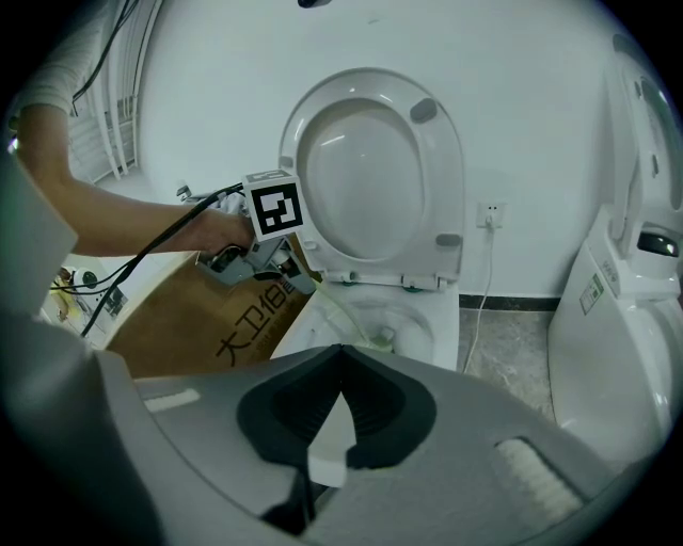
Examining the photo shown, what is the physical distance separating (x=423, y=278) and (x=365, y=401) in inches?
10.67

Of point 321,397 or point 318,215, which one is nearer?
point 321,397

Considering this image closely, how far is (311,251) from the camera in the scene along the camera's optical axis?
0.40 metres

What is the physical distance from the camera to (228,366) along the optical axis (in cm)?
32.0

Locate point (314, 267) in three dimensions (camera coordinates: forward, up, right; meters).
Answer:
(0.426, 0.004, -0.073)

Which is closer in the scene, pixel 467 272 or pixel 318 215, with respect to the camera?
pixel 318 215

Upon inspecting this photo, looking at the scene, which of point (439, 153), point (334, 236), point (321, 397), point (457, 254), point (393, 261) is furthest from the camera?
point (334, 236)

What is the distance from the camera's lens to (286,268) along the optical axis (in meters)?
0.22

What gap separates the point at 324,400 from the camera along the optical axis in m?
0.09

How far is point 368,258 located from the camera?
13.27 inches

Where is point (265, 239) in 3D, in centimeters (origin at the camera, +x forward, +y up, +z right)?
(17.1, 3.3, -8.6)

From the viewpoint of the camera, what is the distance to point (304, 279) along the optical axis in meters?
0.25

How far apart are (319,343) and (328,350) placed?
338 millimetres

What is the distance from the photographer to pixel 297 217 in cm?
18.2

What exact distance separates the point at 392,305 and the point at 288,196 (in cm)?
30.5

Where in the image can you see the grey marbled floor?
(511, 348)

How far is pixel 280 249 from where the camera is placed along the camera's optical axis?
20.5 cm

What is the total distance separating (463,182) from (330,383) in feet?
0.90
